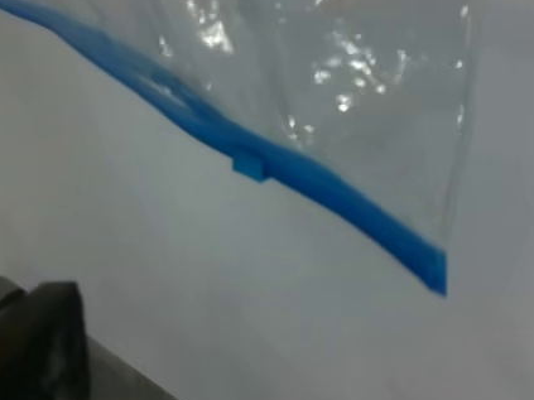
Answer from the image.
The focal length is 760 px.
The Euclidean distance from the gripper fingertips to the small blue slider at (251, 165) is 2.9 in.
